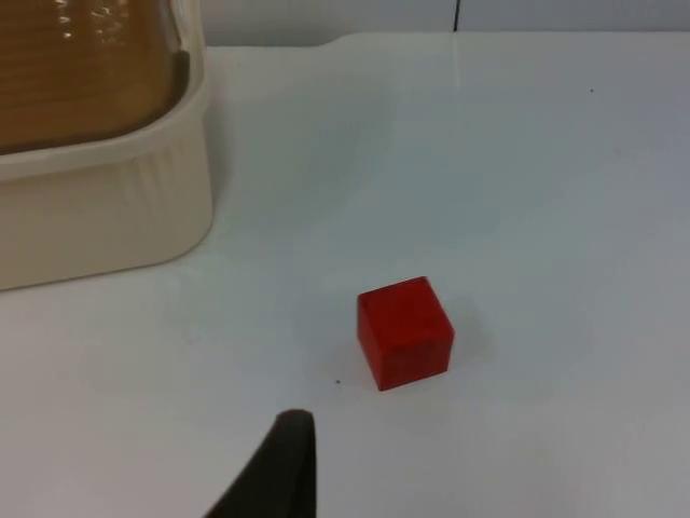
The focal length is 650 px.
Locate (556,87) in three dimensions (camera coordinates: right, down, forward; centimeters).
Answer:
(21.5, -19.1, 66.8)

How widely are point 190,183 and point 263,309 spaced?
104 mm

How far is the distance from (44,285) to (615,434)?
410 mm

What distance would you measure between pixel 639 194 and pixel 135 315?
41.9cm

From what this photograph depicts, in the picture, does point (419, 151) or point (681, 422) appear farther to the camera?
point (419, 151)

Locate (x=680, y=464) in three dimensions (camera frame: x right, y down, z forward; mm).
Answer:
(200, 111, 393)

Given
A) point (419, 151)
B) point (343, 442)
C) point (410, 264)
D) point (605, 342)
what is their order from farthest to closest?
1. point (419, 151)
2. point (410, 264)
3. point (605, 342)
4. point (343, 442)

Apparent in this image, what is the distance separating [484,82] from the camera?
0.68m

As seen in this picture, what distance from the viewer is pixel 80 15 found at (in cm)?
42.5

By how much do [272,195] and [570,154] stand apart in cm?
27.0

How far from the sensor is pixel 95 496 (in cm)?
38.5

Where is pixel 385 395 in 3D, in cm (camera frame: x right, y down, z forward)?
(2.7, 7.7, 42.7)

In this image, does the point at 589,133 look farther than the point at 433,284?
Yes

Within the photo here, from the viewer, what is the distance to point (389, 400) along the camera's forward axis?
424 mm

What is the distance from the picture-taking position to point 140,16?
0.45m

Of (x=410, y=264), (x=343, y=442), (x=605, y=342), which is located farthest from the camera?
(x=410, y=264)

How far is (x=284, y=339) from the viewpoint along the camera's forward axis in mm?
459

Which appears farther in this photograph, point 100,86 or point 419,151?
point 419,151

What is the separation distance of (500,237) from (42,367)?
0.35m

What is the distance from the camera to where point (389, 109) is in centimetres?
64.8

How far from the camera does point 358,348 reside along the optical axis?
17.80 inches

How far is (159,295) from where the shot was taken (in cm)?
48.9

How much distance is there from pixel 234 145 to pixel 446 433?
34.3cm
